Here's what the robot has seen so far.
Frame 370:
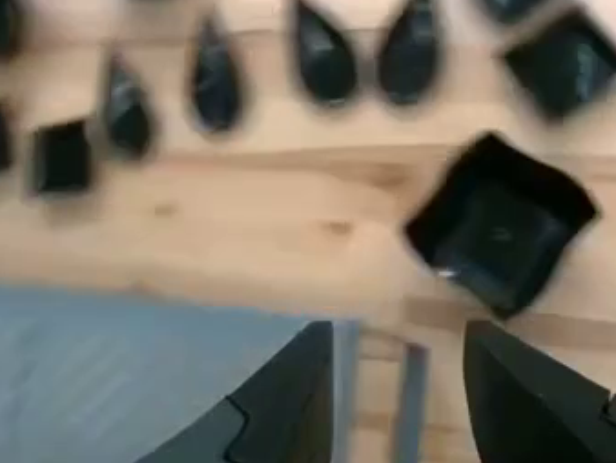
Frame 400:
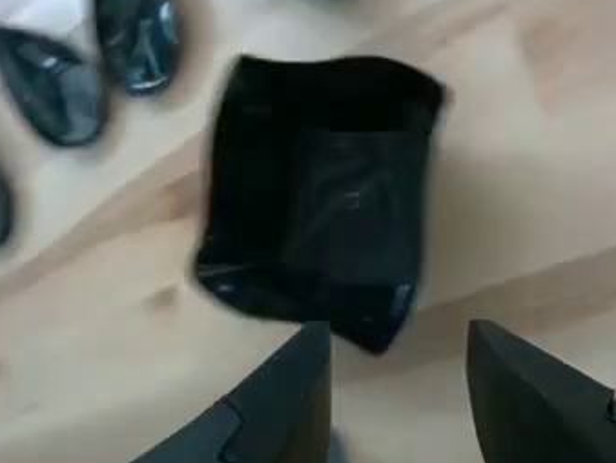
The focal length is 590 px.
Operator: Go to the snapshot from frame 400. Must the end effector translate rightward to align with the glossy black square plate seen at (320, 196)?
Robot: No.
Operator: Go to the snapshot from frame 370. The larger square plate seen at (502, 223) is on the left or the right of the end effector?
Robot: I'd say right.
